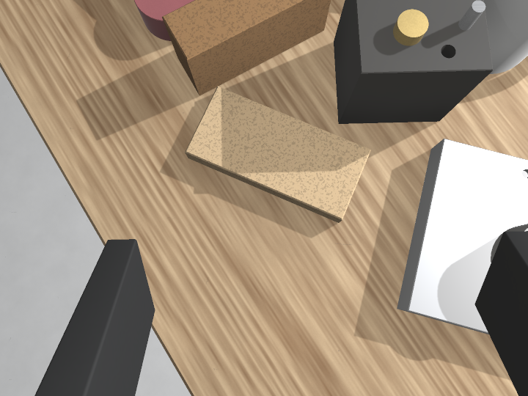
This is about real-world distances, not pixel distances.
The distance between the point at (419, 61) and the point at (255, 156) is 11 cm.
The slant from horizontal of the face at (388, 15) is 0°.
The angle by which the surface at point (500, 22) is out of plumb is 0°.
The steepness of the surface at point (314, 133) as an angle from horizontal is 0°.
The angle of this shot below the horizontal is 79°.
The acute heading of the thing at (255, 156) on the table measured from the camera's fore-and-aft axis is 64°.
